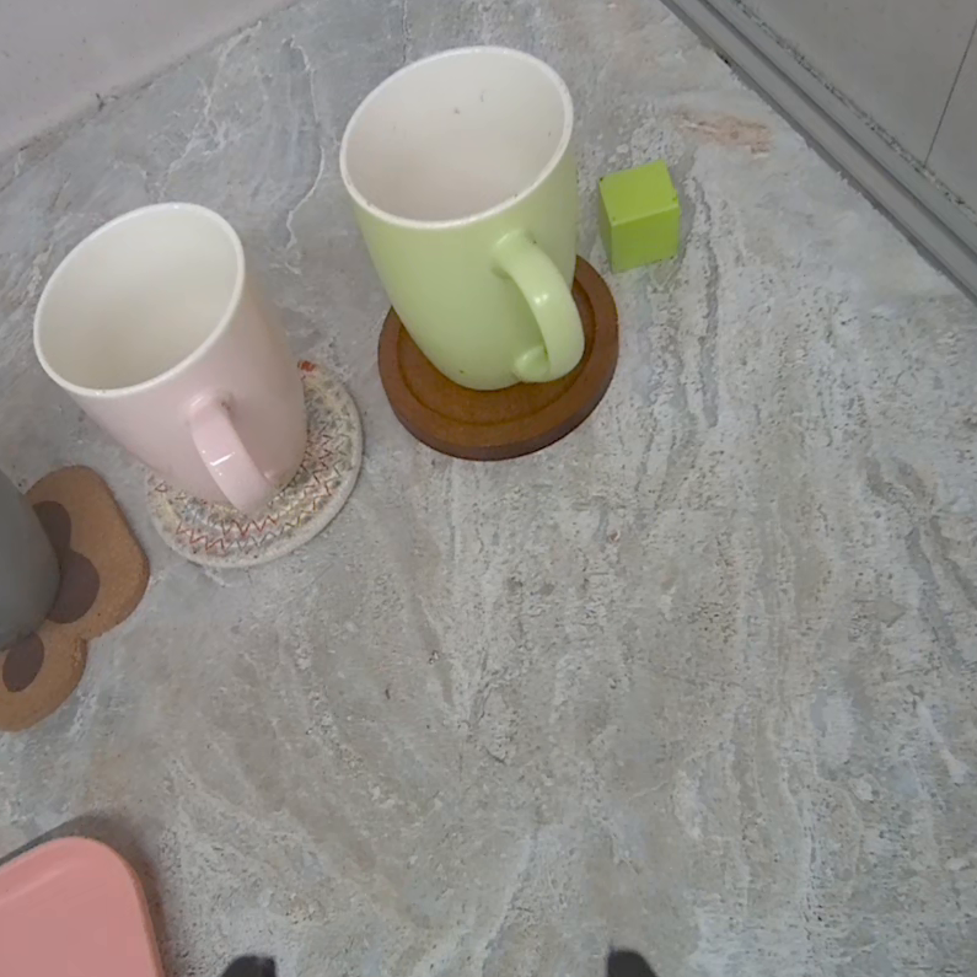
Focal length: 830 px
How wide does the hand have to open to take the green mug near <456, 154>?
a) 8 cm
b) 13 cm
a)
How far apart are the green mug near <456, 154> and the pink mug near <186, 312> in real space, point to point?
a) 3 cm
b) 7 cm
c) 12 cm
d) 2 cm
c)
